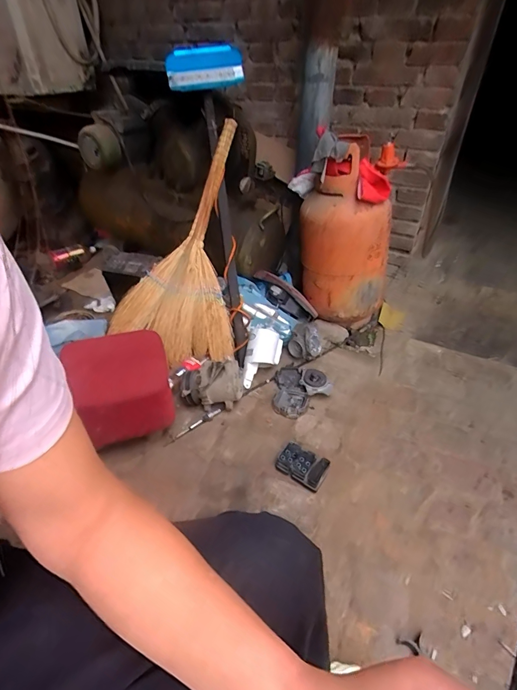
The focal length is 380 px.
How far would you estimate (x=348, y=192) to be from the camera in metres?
1.198

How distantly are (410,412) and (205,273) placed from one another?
0.781 m

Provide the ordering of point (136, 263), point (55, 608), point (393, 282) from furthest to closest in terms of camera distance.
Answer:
point (393, 282) > point (136, 263) > point (55, 608)

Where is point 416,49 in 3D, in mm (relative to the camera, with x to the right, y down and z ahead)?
(566, -1055, 1371)

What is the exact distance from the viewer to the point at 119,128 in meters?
1.527

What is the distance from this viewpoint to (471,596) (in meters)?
0.759

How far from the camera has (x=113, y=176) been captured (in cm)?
158.8

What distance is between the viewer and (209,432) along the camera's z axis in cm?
109.8

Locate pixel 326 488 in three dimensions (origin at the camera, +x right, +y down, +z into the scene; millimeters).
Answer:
(168, 357, 953)

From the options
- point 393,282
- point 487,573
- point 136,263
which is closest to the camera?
point 487,573

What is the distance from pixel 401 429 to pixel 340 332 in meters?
0.477

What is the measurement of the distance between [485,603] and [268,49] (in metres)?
1.867

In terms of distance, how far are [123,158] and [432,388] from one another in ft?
4.798

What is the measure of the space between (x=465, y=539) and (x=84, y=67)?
2.088m

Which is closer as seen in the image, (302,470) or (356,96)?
(302,470)

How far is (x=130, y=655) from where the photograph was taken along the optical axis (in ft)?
1.019

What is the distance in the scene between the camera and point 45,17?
155.9 centimetres

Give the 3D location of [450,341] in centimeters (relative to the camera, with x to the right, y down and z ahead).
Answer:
(72.6, -1.2, 144.8)

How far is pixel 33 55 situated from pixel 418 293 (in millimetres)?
1872

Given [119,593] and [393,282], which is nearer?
[119,593]

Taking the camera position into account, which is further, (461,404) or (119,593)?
(461,404)

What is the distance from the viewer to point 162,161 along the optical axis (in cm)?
147.1

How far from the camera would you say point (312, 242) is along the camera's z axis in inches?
52.44
